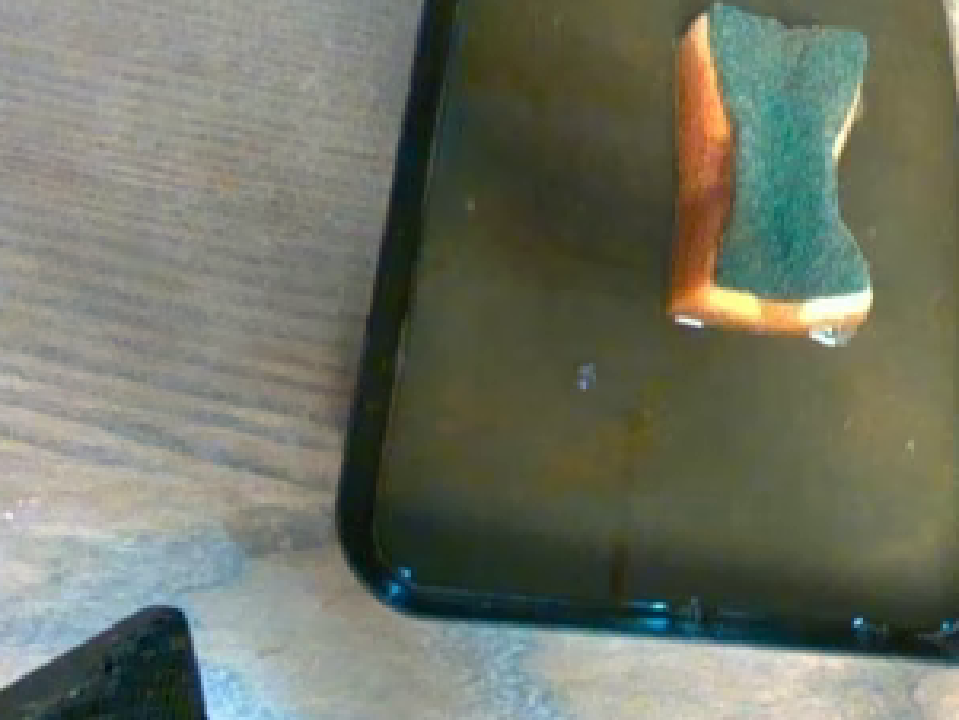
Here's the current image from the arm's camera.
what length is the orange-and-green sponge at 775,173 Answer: 9.2 centimeters
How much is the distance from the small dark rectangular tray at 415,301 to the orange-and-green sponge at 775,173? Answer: 10.6 centimeters
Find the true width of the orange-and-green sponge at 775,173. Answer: 4.7 centimeters
